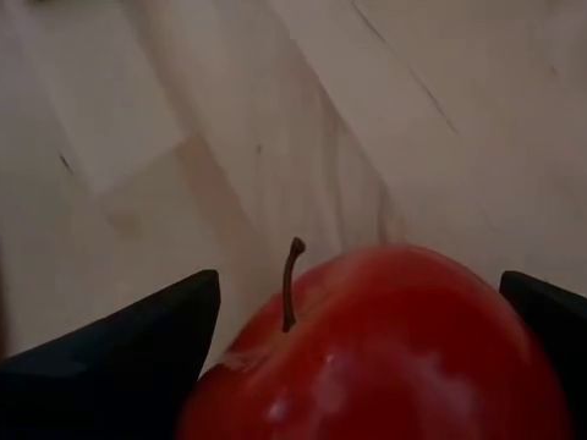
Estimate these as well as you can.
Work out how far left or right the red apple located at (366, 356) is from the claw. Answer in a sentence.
It comes to 5mm to the left.
